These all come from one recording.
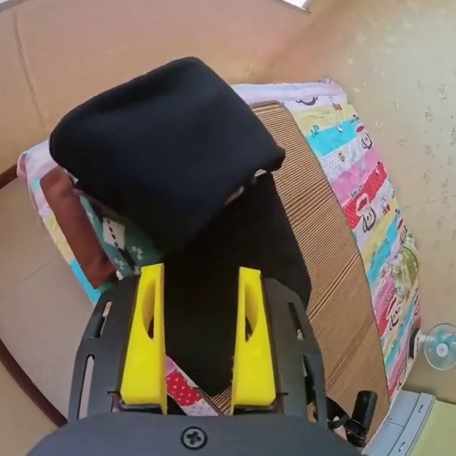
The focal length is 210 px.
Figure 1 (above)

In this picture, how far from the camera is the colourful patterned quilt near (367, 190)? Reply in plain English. Looks like 98.0cm.
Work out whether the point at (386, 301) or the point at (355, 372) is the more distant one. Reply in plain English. Probably the point at (386, 301).
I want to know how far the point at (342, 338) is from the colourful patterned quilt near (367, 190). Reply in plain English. That's roughly 73.0cm.
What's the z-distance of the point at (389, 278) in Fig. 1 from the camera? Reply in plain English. The depth is 101.6cm.
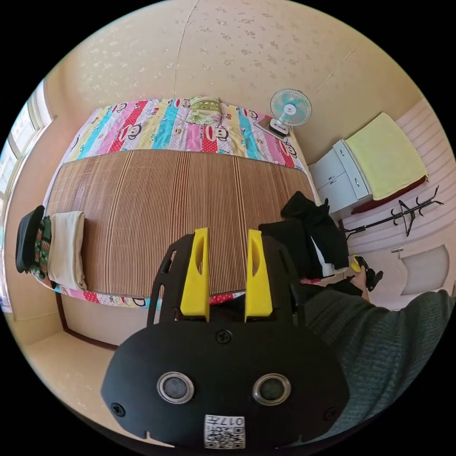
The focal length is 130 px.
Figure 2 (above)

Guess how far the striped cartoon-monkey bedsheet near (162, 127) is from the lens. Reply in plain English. The depth is 74.6cm.
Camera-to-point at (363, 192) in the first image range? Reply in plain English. It's about 94.8cm away.
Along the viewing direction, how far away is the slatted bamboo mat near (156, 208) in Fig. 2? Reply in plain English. That's 62.3cm.
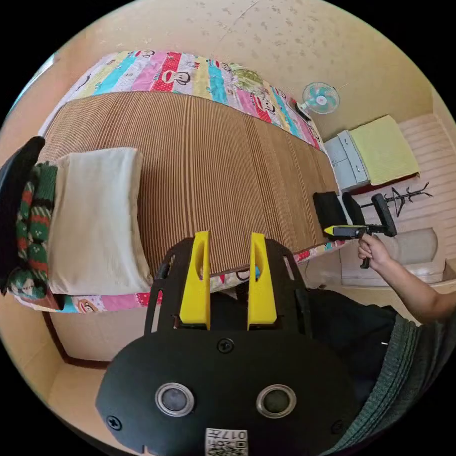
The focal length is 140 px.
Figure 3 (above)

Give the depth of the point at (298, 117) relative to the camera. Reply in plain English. It's roughly 107.9cm from the lens.
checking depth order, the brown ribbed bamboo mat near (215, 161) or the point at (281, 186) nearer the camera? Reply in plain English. The brown ribbed bamboo mat near (215, 161) is nearer.
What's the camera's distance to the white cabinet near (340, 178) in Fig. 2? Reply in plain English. The depth is 149.7cm.
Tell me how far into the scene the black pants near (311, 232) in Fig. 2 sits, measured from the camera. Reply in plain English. That's 75.0cm.
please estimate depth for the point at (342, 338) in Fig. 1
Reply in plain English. Somewhere near 68.3cm.
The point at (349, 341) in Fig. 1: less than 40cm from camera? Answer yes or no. No.
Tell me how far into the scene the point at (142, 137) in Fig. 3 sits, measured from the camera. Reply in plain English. The depth is 45.3cm.
